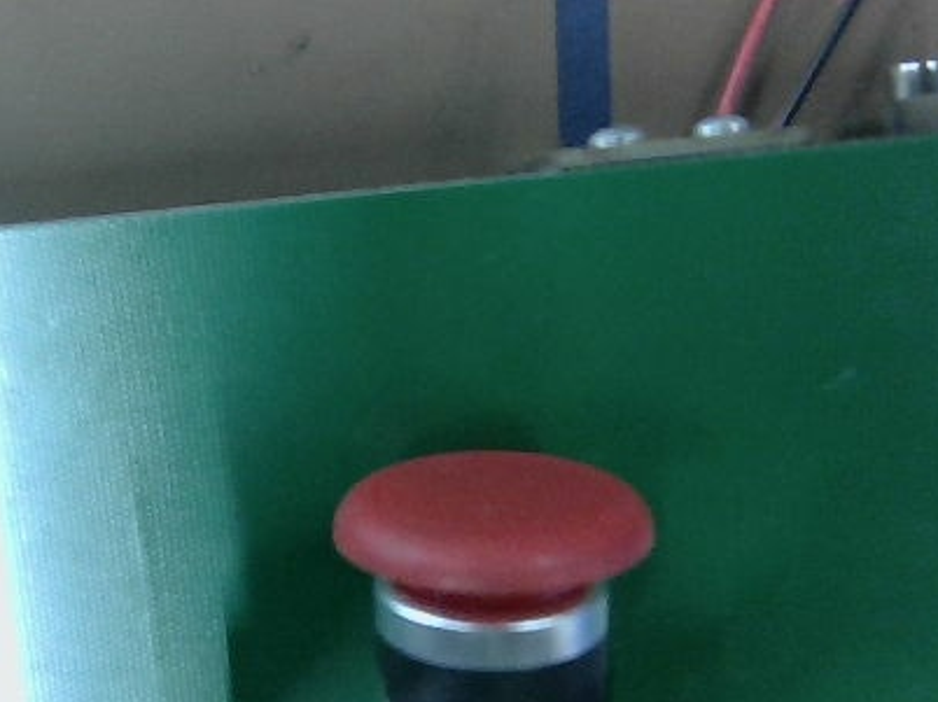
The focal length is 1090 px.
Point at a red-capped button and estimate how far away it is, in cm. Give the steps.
Position in the image: (481, 535)
Opposite edges: (334, 535), (652, 535)
Size in the image = 652 - 334 = 318 px
Real size ≈ 4.0 cm
Distance = focal length × real size / size in the image = 1090 × 4.0 / 318 = 13.7 cm
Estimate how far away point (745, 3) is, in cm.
21.0
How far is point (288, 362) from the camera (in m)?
0.157
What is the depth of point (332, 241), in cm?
15.4
